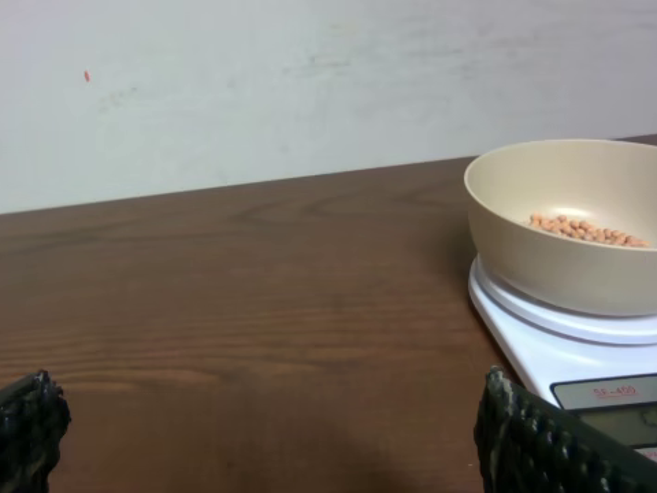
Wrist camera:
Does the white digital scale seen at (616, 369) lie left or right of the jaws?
Right.

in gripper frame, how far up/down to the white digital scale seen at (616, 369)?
Down 105 millimetres.

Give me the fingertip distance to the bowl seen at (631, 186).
About 369 millimetres.

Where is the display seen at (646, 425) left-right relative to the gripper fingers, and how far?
Right 197 millimetres.

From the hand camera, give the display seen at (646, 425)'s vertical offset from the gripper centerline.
Down 114 millimetres.

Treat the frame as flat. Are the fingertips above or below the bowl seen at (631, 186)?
Below.

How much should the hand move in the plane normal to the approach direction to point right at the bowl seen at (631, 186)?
Right 271 millimetres, down 33 millimetres.

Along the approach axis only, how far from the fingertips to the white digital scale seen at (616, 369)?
About 130 millimetres.

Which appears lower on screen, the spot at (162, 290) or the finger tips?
The finger tips.

